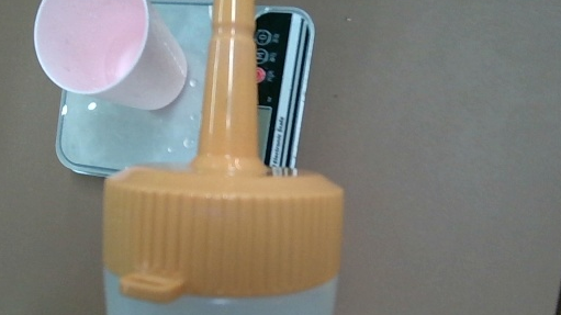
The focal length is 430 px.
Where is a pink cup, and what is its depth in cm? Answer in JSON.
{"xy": [104, 45], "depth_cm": 30.4}
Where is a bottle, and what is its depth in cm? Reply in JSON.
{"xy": [222, 243], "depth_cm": 7.6}
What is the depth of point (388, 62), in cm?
32.2
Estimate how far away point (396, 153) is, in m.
0.322
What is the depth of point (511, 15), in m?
0.301
